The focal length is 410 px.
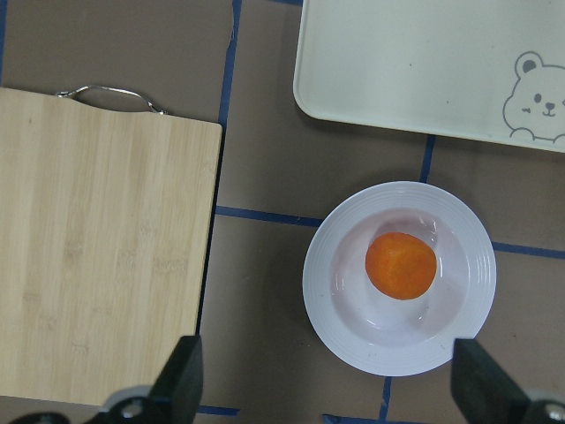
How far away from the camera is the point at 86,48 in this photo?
445 mm

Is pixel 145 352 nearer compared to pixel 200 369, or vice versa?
pixel 200 369

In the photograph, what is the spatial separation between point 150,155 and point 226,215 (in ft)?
0.349

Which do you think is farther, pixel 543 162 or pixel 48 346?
pixel 543 162

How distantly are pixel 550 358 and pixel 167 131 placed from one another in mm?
549

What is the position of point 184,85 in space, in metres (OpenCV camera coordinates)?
(-0.112, -0.143, 0.456)

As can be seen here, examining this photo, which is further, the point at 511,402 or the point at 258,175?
the point at 258,175

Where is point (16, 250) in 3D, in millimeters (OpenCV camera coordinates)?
(-297, 41, 452)

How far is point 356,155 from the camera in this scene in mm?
478

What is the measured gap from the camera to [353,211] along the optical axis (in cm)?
45.3

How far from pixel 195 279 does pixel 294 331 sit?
0.439ft

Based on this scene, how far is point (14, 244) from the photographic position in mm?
452

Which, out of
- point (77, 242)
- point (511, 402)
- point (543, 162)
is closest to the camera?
point (511, 402)

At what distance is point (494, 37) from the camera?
1.554 feet

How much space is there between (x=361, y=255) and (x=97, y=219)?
0.994ft

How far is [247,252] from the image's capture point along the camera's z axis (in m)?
0.479

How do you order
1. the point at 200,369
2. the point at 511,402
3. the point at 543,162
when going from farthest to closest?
1. the point at 543,162
2. the point at 200,369
3. the point at 511,402

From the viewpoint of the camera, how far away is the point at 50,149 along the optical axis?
0.447 meters

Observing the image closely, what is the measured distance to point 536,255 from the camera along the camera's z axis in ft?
1.663

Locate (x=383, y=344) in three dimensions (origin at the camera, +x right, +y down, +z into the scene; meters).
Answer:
(0.115, 0.152, 0.475)

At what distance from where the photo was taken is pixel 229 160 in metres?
0.467

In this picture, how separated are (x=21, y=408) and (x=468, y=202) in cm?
58.0

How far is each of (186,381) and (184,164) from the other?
358mm
